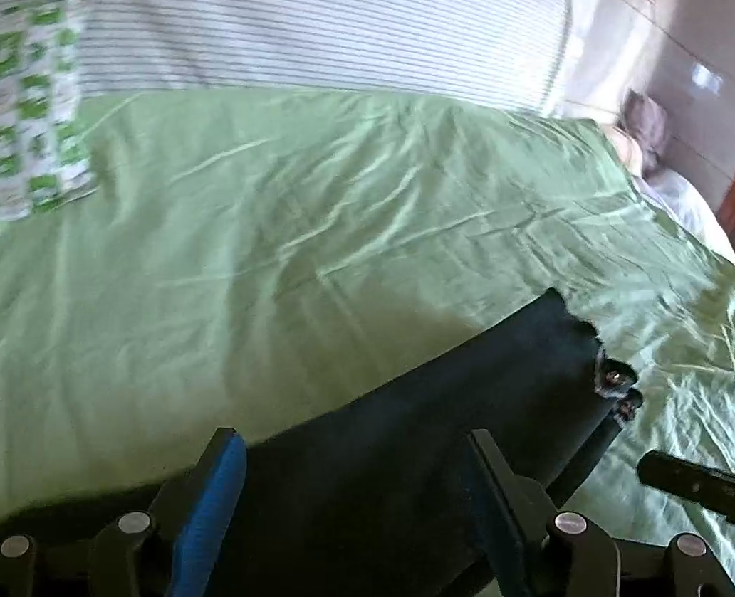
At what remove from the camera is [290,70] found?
492 millimetres

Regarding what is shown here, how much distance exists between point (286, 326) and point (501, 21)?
0.653m

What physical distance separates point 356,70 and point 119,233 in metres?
0.378

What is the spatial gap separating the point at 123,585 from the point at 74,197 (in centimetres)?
40.0

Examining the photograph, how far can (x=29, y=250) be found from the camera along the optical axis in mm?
294

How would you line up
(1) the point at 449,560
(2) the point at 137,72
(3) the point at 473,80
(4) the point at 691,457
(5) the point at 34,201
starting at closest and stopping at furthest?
(1) the point at 449,560 → (4) the point at 691,457 → (5) the point at 34,201 → (2) the point at 137,72 → (3) the point at 473,80

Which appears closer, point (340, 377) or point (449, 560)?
point (449, 560)

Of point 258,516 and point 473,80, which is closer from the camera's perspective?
point 258,516

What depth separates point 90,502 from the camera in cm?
16.9

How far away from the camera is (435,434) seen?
0.244 meters

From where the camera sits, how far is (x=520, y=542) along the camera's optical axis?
70mm

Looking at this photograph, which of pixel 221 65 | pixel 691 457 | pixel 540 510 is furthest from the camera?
pixel 221 65

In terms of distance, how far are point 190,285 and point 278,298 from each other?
0.071 metres

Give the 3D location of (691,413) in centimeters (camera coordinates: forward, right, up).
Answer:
(30.0, 28.7, -9.6)

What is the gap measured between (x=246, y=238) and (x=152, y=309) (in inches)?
4.52

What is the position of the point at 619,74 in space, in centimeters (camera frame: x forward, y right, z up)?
(117.5, 85.9, 77.2)

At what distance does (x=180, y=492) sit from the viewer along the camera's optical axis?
84 millimetres

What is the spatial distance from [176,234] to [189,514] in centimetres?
32.3

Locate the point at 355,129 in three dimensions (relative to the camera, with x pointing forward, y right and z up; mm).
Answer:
(511, -13, 208)

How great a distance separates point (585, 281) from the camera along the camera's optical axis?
412mm

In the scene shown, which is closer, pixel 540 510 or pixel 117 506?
pixel 540 510

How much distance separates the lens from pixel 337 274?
0.361 metres

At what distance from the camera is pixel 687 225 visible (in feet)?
4.125
